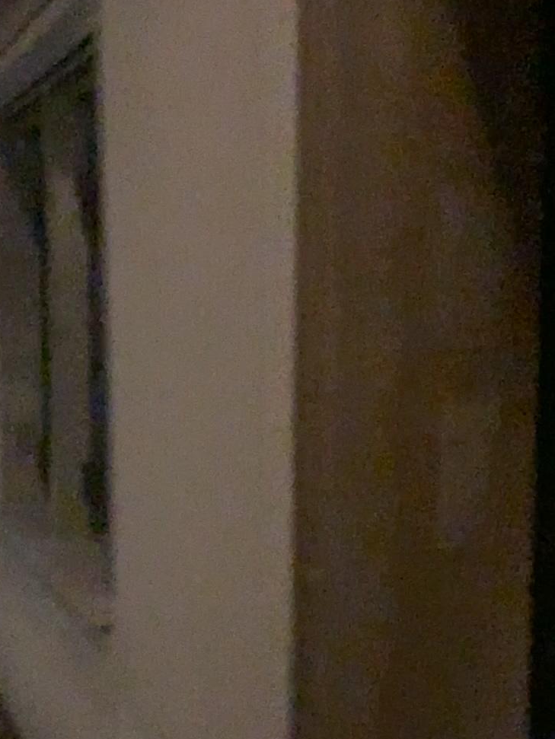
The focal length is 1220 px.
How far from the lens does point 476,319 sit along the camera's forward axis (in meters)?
1.64

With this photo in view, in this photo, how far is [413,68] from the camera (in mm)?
1585

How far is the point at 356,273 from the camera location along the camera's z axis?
5.48 ft

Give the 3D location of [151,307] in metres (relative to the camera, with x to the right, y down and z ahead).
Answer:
(-0.27, -0.13, 2.63)

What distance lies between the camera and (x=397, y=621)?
1.63 metres

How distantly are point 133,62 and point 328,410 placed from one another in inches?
47.8

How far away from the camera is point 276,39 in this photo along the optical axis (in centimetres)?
190

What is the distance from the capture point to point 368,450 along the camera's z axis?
164cm

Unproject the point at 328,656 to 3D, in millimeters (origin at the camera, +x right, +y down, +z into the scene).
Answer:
(74, 418, 1772)

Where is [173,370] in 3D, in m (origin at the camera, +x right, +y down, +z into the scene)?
(-0.20, 0.00, 2.41)

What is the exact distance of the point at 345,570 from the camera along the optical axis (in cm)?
172

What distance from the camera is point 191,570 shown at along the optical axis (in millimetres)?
2220

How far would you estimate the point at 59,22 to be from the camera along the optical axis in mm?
3346
